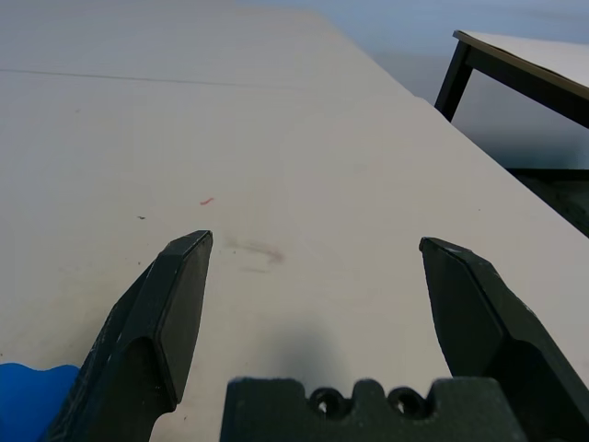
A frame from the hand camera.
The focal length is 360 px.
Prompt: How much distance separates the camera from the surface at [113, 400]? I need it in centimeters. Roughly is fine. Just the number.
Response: 6

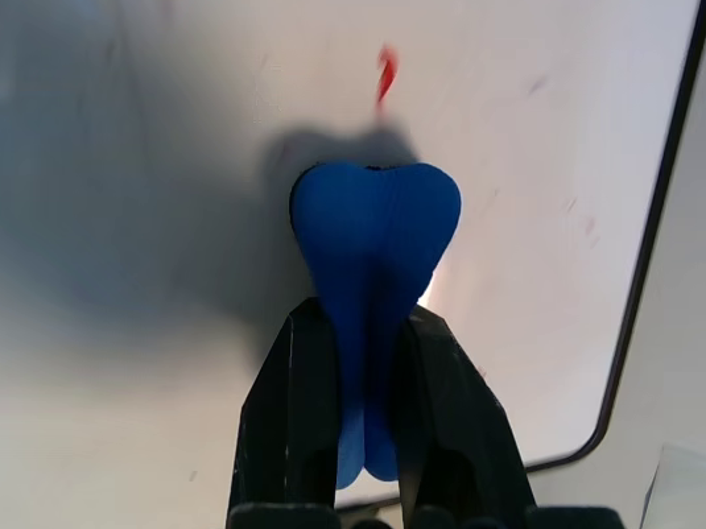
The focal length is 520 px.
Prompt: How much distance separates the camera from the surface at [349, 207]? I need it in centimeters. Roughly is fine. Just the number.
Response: 10

